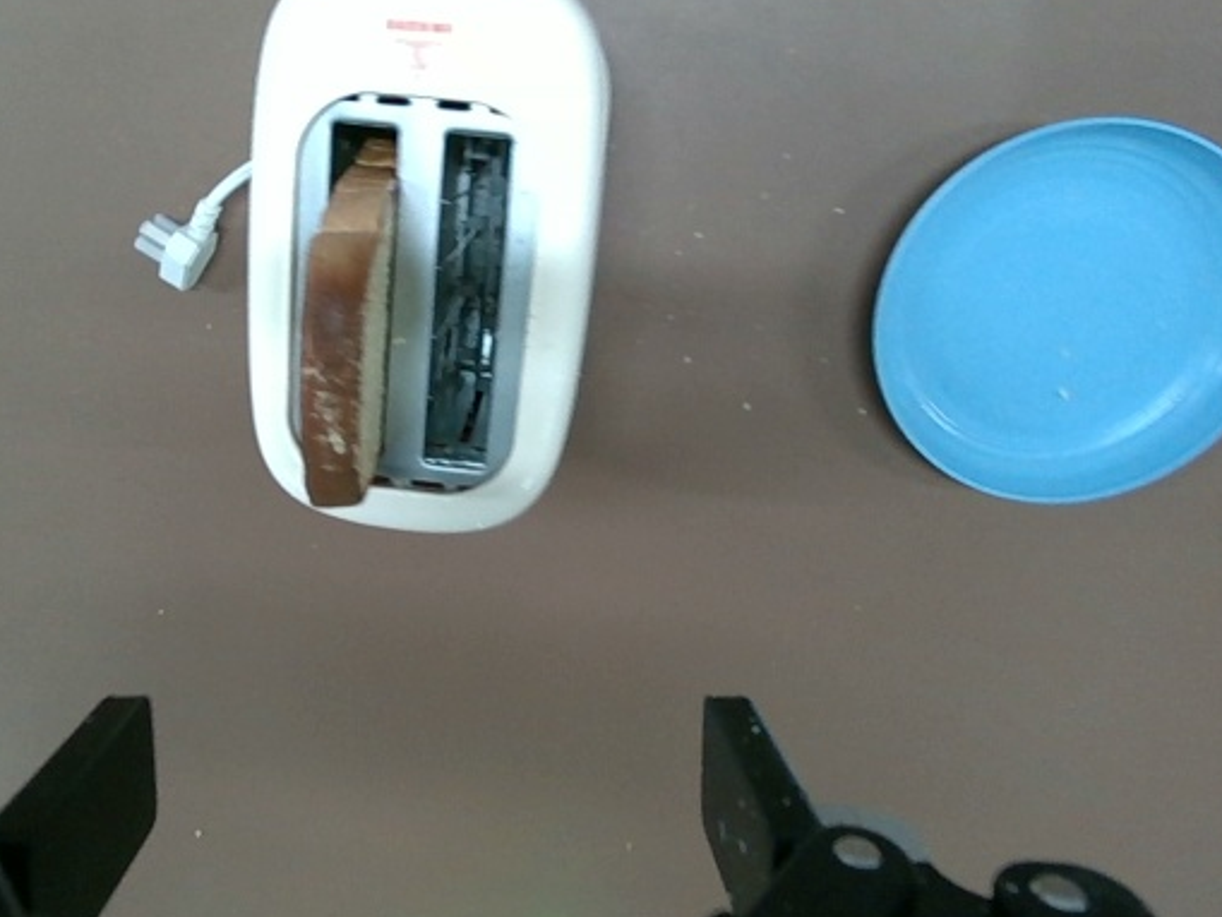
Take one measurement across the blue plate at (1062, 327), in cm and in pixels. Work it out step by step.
Actual span ≈ 19.8 cm
Edge pixels: (1062, 123), (1062, 500)
Apparent span = 500 - 123 = 377 px
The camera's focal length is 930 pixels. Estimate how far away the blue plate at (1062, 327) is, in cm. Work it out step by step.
Depth = focal length * actual span / apparent span = 930 * 19.8 / 377 = 48.8 cm
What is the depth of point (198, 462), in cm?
55.7
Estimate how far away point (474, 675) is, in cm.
58.1
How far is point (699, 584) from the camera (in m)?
0.548
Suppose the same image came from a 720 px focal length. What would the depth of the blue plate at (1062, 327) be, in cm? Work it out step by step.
Depth = focal length * actual span / apparent span = 720 * 19.8 / 377 = 37.8 cm
